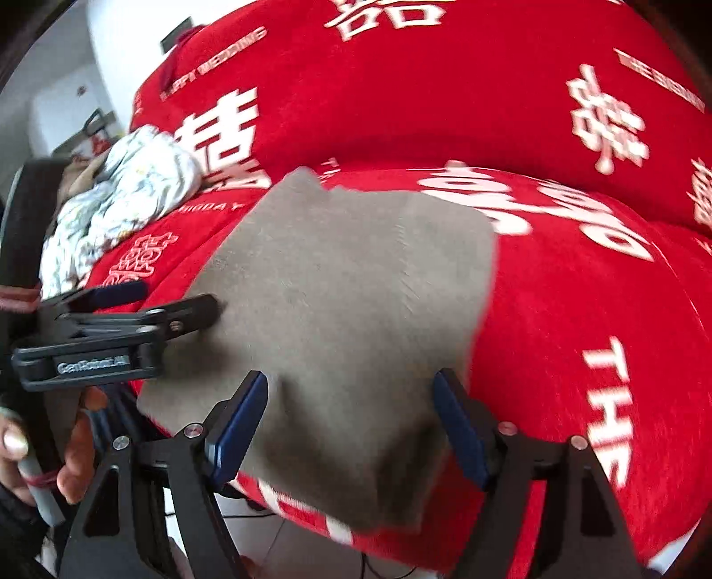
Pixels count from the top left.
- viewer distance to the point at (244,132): 52.7 cm
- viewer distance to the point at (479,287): 15.3 cm
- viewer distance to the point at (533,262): 20.8 cm
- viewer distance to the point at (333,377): 13.3 cm
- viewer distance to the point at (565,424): 12.3 cm
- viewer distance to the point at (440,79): 32.2 cm
